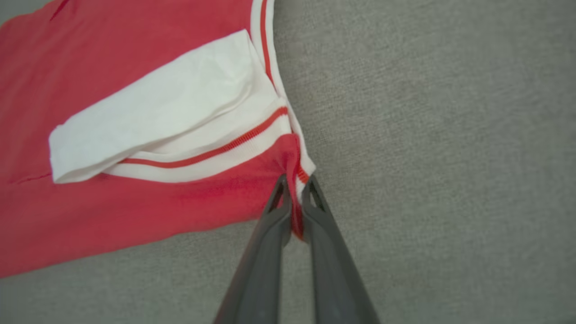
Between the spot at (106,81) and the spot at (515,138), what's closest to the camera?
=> The spot at (515,138).
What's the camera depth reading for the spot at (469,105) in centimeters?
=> 12.4 centimeters.
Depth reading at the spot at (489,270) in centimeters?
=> 11.5 centimeters.
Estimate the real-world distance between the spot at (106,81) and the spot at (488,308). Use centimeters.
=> 28.3 centimeters.
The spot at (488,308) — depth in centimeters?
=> 11.4 centimeters.
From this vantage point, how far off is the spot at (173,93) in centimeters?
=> 12.4 centimeters.
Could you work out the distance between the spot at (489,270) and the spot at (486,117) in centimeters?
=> 8.4 centimeters.
